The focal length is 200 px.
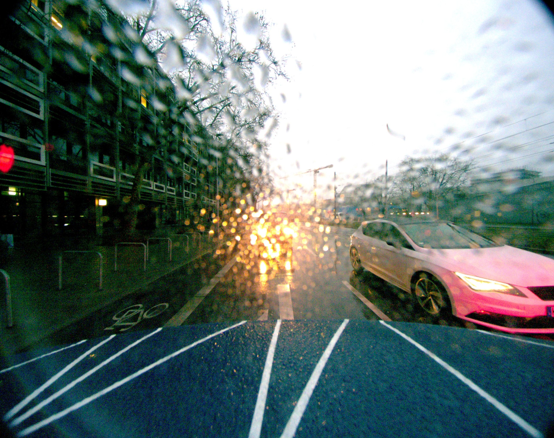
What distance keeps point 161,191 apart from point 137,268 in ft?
60.6

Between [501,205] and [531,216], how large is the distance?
5.08 metres

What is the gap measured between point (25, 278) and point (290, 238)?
887cm

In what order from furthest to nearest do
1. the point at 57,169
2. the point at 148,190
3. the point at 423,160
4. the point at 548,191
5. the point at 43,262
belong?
1. the point at 423,160
2. the point at 548,191
3. the point at 148,190
4. the point at 57,169
5. the point at 43,262

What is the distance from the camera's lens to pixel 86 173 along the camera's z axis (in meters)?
13.8

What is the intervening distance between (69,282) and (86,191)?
11710 mm

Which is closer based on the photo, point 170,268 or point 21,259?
point 170,268

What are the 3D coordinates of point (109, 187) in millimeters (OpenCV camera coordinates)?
(-13497, -2558, 16307)

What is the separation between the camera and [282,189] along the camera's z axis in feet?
208

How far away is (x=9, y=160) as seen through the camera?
9749 mm

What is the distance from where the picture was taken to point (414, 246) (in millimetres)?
4610

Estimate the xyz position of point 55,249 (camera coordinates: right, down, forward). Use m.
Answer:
(-11.17, 1.55, 10.24)

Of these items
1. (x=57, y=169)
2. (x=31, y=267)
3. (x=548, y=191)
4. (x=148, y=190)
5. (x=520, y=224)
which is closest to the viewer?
(x=31, y=267)

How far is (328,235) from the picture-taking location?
16148 millimetres

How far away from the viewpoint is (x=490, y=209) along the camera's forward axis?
38.1 meters

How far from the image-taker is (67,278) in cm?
573

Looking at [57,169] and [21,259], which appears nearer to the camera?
[21,259]

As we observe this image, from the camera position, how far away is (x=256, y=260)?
795 centimetres

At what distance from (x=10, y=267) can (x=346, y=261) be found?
11.5 m

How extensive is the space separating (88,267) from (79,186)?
9.97 meters

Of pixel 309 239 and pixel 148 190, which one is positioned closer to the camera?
pixel 309 239

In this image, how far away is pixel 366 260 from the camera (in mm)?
4725

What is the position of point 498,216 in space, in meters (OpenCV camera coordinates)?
(41.63, -0.46, 36.64)
